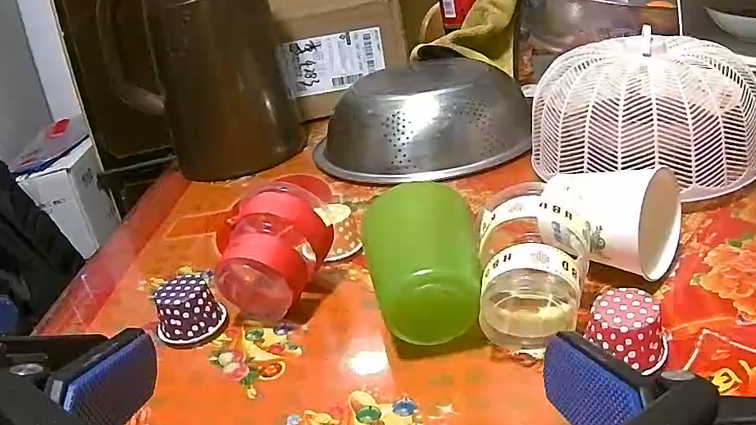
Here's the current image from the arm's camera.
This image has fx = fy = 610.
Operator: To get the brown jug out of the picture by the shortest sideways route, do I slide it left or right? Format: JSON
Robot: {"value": "left"}
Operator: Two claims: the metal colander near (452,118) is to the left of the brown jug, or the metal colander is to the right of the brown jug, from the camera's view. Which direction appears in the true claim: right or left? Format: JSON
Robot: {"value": "right"}
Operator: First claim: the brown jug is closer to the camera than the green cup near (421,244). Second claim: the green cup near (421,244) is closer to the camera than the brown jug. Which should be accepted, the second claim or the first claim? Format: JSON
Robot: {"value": "the second claim"}
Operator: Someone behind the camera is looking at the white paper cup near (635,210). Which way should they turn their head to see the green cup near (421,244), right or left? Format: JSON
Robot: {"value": "left"}
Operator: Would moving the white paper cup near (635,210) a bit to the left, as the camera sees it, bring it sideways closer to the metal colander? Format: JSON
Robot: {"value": "yes"}
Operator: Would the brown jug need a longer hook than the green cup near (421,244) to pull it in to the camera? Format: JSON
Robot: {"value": "yes"}
